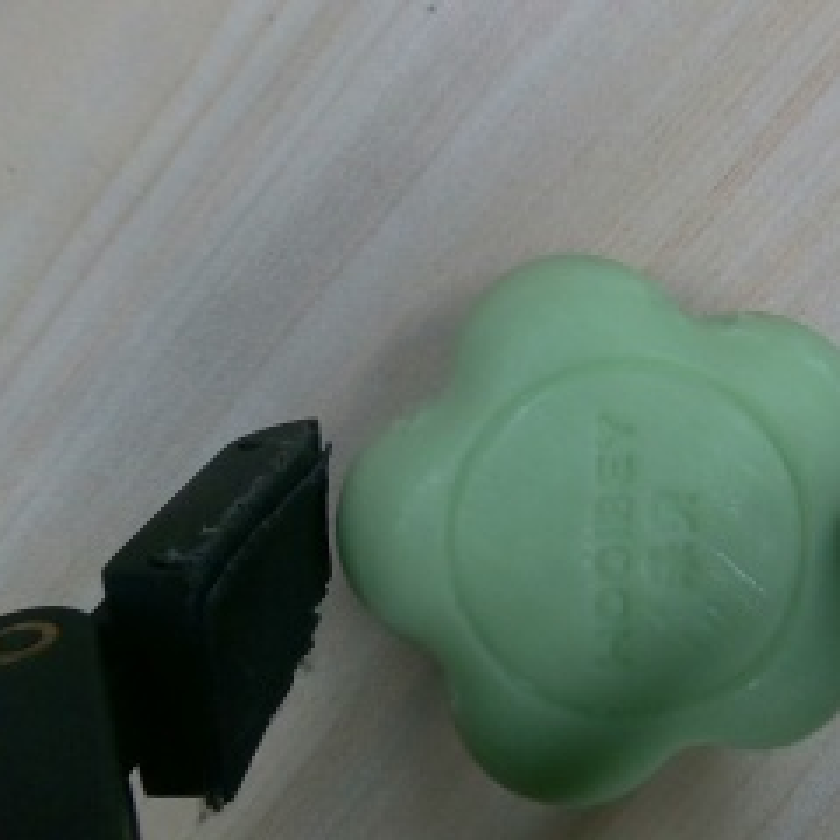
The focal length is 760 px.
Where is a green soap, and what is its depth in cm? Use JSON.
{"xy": [593, 516], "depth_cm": 8.1}
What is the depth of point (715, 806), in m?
0.118
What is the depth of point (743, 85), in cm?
11.7
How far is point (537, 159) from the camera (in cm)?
11.8
